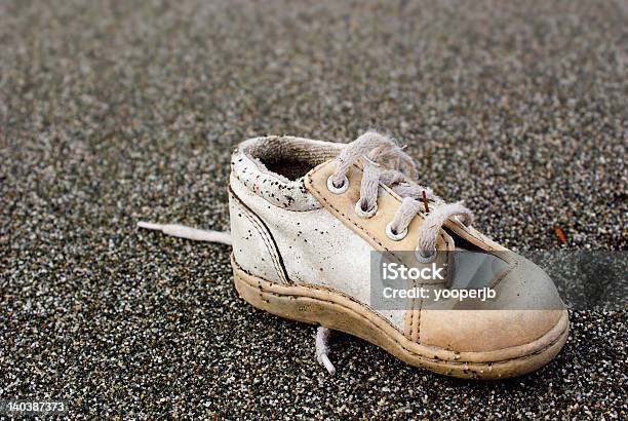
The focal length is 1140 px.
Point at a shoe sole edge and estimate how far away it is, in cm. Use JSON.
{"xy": [391, 336], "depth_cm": 40.4}
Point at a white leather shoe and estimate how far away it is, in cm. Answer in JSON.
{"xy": [338, 245], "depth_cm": 40.7}
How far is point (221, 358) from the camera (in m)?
0.421
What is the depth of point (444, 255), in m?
0.397
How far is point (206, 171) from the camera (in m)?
0.549
